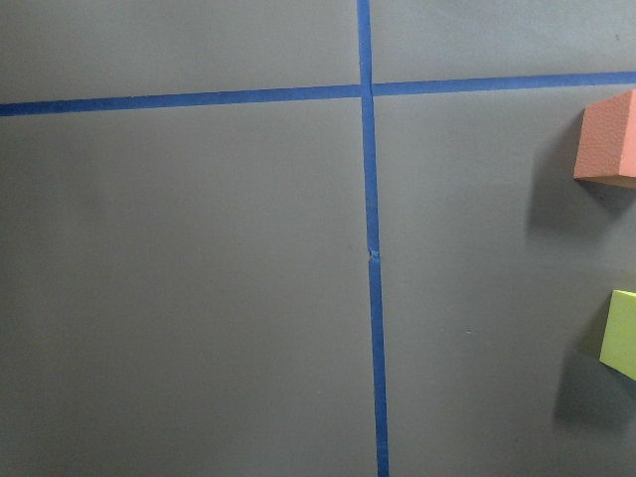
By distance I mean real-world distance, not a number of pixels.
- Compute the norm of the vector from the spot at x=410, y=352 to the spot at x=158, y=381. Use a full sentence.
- Between the spot at x=410, y=352 and the spot at x=158, y=381, the distance is 21.3 cm.
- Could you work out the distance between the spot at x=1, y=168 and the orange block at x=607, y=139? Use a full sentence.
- The real-world distance between the spot at x=1, y=168 and the orange block at x=607, y=139 is approximately 47.3 cm.
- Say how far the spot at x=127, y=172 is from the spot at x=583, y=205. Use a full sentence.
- A string stretched from the spot at x=127, y=172 to the spot at x=583, y=205 would measure 37.6 cm.
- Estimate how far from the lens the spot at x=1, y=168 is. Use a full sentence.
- The distance between the lens and the spot at x=1, y=168 is 37.6 cm.
